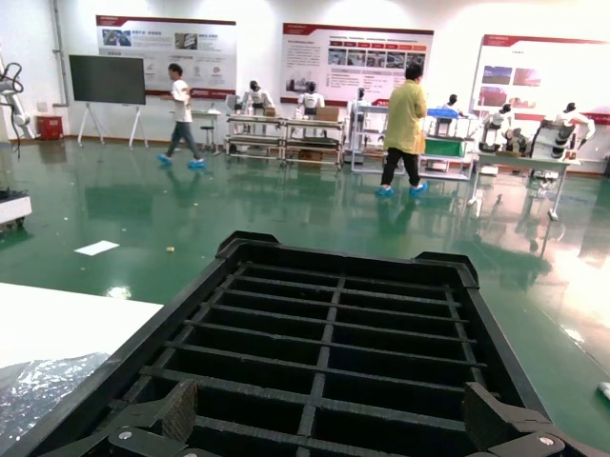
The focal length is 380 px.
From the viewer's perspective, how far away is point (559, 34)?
549.5 centimetres

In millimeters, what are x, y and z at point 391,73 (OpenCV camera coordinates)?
(1370, -2560, 6050)

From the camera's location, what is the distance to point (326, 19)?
6042 millimetres

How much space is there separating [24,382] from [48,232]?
9.456 feet

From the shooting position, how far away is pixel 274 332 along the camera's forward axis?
410 millimetres

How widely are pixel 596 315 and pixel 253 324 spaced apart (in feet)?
8.49

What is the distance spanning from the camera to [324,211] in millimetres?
3777

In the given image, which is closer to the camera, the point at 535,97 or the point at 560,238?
the point at 560,238

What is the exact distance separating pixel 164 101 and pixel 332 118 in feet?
9.94

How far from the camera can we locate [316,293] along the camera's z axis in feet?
1.58

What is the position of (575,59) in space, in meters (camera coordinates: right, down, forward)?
(4.002, -2.562, 5.509)

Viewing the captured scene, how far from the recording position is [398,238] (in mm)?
3165

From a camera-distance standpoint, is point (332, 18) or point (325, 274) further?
point (332, 18)

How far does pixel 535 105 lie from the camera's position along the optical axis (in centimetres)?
572.6

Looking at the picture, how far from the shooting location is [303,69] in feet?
20.57

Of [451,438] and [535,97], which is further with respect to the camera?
[535,97]

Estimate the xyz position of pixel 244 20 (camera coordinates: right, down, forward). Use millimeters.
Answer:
(-1051, -3542, 6229)

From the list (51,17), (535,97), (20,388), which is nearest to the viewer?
(20,388)

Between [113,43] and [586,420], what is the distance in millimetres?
7902

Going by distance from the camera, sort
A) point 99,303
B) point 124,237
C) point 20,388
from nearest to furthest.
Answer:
point 20,388 → point 99,303 → point 124,237

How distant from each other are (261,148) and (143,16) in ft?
10.05

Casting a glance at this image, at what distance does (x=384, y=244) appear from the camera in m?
3.01

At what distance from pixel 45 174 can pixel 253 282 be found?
5.14 m
